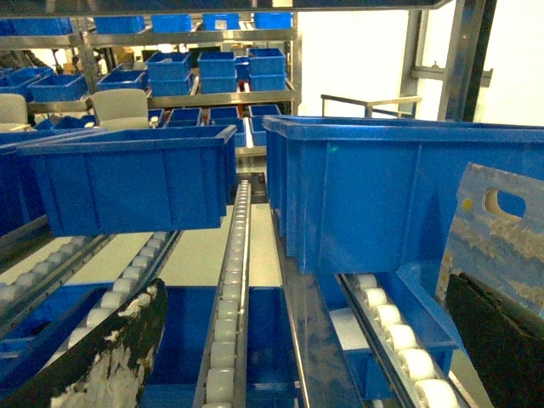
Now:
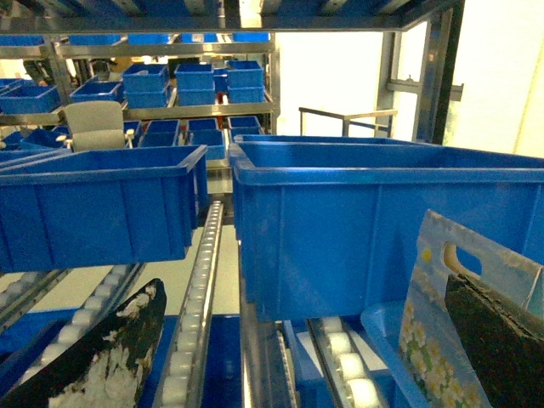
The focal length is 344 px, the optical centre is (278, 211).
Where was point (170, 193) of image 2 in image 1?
[208, 163]
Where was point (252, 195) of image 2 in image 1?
[297, 151]
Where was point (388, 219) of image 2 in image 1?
[427, 178]
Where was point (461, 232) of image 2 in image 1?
[504, 177]
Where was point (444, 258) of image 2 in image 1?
[485, 204]
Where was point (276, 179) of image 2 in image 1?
[323, 135]
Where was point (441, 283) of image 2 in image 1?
[483, 227]
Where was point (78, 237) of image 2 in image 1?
[122, 204]
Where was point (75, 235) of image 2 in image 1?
[119, 202]
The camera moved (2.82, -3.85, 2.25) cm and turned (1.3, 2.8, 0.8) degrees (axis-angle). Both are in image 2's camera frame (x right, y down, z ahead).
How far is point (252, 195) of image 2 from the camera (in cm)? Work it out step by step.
Match in image 1: (297, 151)
Lens distortion: small
With the camera's turn undone = (297, 151) rotated by (-1.3, -2.8, -0.8) degrees = (279, 159)
Parallax in y = 159 - 195 = -36 px
Pixels from centre = 159 - 211 = -52 px
Depth = (focal length * move down - pixels from centre * move ahead) / parallax = (344 * (-3.85) - (-52) * 2.25) / (-36) = (-1324.4 - (-117)) / (-36) = -1207.4 / (-36) = 33.5 cm
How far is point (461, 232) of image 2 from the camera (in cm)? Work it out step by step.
Match in image 1: (504, 177)
Lens distortion: small
With the camera's turn undone = (504, 177) rotated by (-1.3, -2.8, -0.8) degrees = (480, 183)
Parallax in y = 183 - 232 = -49 px
Pixels from centre = 183 - 211 = -28 px
Depth = (focal length * move down - pixels from centre * move ahead) / parallax = (344 * (-3.85) - (-28) * 2.25) / (-49) = (-1324.4 - (-63)) / (-49) = -1261.4 / (-49) = 25.7 cm
